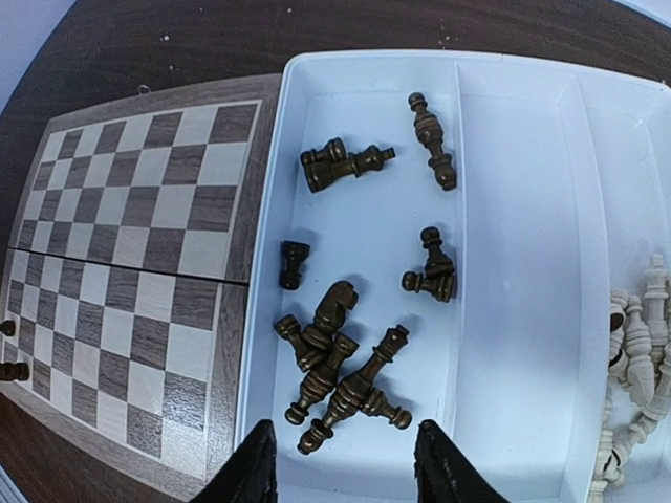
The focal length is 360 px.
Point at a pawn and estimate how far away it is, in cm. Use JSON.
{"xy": [295, 252], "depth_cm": 19.9}
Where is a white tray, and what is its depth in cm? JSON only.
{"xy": [504, 364], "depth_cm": 17.7}
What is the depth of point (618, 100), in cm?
17.6
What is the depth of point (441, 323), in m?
0.187
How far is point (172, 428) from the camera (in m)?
0.179
